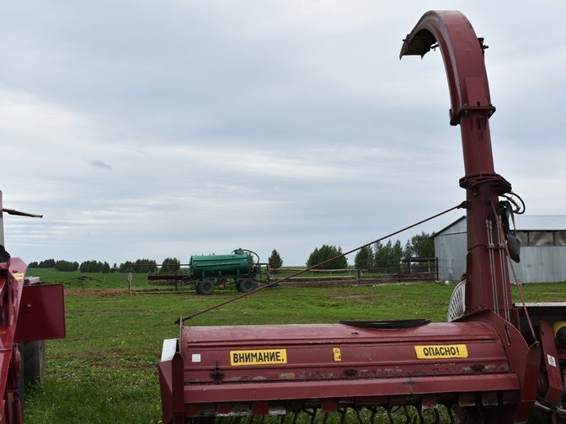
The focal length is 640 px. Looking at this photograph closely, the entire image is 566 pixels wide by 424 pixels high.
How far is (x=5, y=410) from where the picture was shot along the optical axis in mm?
3784

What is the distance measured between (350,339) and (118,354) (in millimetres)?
6745

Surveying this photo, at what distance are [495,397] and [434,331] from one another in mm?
636

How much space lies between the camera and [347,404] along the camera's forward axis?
4.34m

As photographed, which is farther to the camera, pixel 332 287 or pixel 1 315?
pixel 332 287

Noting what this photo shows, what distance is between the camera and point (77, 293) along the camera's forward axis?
101 ft

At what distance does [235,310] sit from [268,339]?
47.3 ft

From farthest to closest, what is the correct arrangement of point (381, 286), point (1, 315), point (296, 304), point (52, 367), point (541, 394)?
point (381, 286)
point (296, 304)
point (52, 367)
point (541, 394)
point (1, 315)

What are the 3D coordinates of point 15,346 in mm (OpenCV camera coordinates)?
(-1728, 869, 4174)

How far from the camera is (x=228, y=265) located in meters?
33.5

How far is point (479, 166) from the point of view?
5367mm

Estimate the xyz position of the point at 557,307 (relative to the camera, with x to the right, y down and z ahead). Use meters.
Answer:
(2.29, 0.80, 5.34)

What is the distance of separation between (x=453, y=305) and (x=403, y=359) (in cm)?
172

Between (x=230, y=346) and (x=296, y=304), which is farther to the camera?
(x=296, y=304)

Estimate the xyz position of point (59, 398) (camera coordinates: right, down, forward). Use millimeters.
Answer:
(-2452, 2047, 7075)

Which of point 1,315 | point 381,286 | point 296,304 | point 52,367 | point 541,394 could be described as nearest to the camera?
point 1,315

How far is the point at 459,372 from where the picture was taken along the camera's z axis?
14.7 ft

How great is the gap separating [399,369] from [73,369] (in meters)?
6.12

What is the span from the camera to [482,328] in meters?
4.90

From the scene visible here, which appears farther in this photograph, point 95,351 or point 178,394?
point 95,351

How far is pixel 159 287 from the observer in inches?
1494

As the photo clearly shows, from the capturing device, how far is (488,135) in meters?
5.46

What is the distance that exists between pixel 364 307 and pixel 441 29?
577 inches
